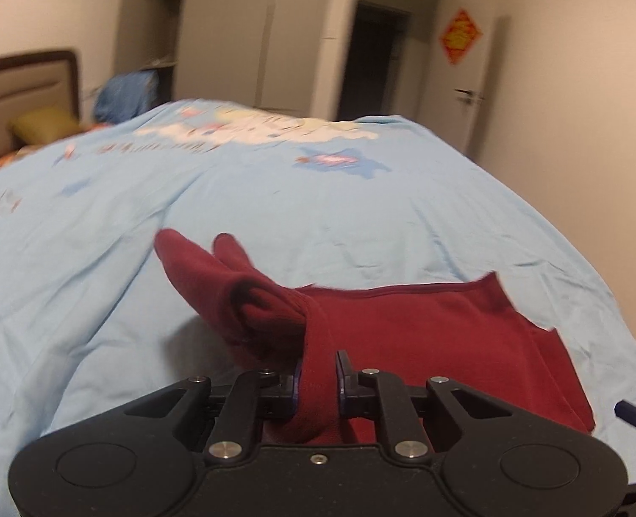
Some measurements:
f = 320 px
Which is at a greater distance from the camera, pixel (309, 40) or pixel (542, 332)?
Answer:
pixel (309, 40)
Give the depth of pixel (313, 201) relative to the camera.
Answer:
591 mm
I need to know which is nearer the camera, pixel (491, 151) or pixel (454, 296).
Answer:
pixel (454, 296)
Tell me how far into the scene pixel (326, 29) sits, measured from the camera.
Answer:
2271 mm
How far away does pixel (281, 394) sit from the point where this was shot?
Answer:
97 mm
